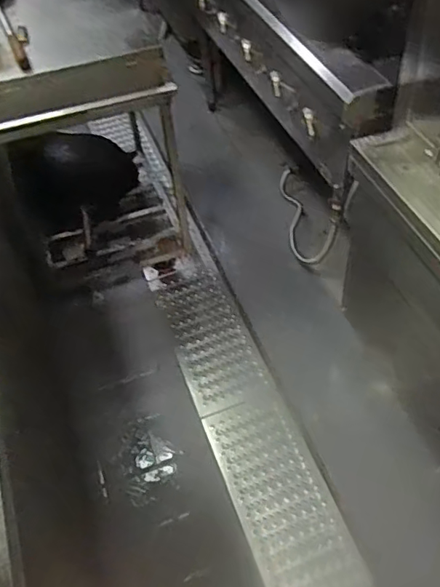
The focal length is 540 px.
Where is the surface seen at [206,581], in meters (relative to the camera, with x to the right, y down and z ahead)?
(-0.034, 0.705, 1.288)

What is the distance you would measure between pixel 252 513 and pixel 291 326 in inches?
28.47

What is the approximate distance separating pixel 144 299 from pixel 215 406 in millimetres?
429

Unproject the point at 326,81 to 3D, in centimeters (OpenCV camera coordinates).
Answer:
(24.1, -47.6, 124.7)

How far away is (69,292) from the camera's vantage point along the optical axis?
1744mm

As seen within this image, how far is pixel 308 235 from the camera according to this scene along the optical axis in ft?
6.60

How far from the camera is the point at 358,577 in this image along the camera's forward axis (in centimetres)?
121.2

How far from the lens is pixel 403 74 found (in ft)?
3.55

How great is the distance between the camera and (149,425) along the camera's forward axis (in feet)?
4.96

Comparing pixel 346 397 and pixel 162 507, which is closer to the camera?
pixel 162 507

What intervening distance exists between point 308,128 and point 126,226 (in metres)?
0.78

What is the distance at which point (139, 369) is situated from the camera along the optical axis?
5.402 ft

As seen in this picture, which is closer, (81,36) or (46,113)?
(46,113)

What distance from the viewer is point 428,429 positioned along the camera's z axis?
1453 millimetres

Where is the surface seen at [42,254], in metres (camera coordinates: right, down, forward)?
(-0.560, -0.121, 1.764)

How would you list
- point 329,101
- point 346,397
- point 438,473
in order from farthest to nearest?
point 346,397
point 438,473
point 329,101

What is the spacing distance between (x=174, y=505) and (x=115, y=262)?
0.81m

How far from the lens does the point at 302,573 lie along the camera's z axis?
1.25 meters

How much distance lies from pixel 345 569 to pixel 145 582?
0.49 m

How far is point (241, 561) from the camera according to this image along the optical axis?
129.1 centimetres

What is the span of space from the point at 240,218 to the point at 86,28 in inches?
32.37

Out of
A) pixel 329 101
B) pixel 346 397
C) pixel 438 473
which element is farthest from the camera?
pixel 346 397

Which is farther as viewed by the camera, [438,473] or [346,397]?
[346,397]
